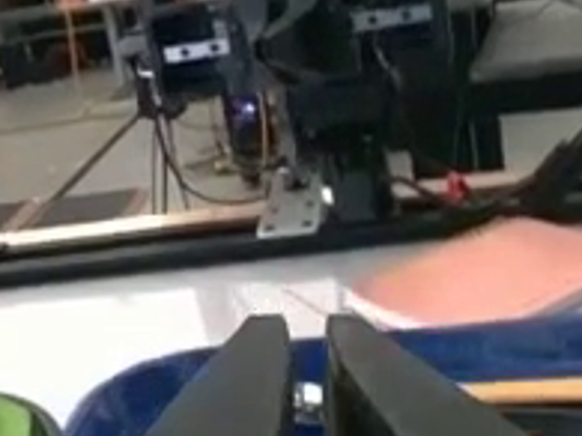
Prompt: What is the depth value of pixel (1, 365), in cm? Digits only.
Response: 69.0

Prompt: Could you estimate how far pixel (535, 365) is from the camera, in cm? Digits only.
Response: 56.1

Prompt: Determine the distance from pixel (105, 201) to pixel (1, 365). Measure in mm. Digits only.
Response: 3786

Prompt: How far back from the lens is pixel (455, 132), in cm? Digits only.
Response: 119.5

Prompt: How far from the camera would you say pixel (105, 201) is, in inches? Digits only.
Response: 173.8

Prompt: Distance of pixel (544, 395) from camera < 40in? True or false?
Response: True.

